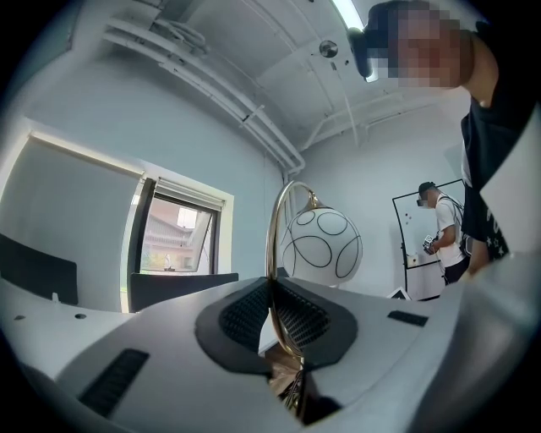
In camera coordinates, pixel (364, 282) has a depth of 1.5 metres.
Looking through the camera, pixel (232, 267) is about 1.1 metres away.
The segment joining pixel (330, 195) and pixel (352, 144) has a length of 1.1 metres.
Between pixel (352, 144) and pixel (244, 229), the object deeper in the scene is pixel (352, 144).
